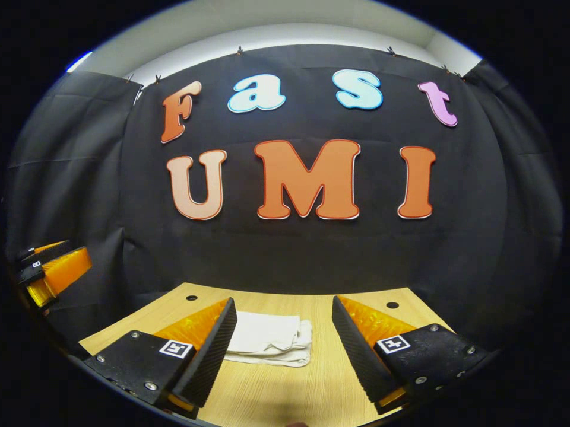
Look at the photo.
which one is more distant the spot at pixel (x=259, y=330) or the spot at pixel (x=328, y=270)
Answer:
the spot at pixel (x=328, y=270)
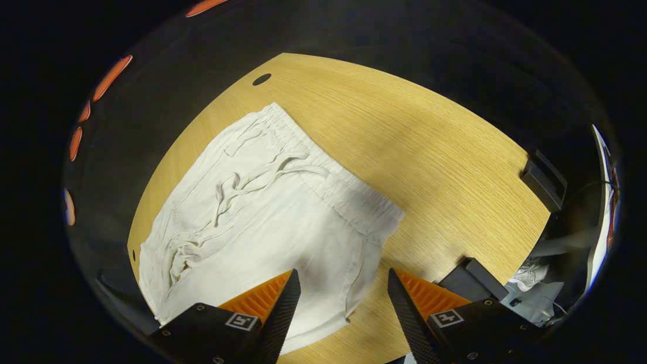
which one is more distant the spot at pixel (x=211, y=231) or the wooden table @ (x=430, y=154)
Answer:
the spot at pixel (x=211, y=231)
